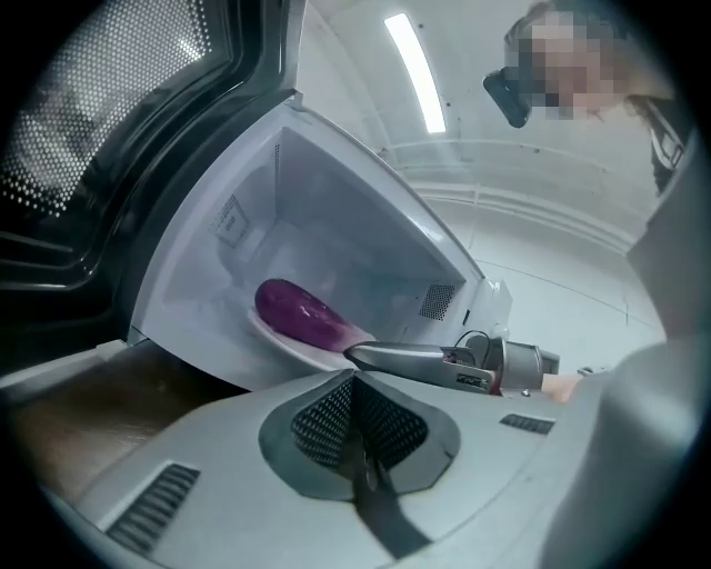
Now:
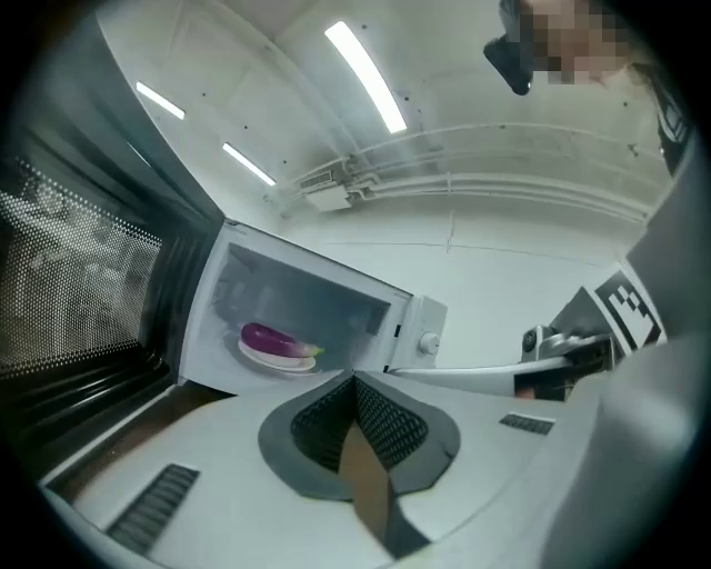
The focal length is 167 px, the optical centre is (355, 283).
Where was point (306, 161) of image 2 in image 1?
hidden
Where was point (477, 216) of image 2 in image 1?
[498, 233]
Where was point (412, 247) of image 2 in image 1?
hidden
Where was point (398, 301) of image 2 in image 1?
[471, 281]
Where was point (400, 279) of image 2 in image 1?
hidden
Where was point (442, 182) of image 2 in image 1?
[469, 193]
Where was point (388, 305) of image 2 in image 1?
[462, 282]
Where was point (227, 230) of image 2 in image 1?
[284, 114]
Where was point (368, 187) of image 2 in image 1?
hidden
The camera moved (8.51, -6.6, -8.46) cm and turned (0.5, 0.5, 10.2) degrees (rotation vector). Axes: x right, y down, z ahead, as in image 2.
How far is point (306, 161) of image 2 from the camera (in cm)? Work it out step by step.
Match in image 1: hidden, so can't triangulate
Depth by eye ≈ 274.7 cm
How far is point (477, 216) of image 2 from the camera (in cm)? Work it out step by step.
Match in image 1: (498, 233)
Lens distortion: too large to triangulate
Depth by eye ≈ 189.3 cm
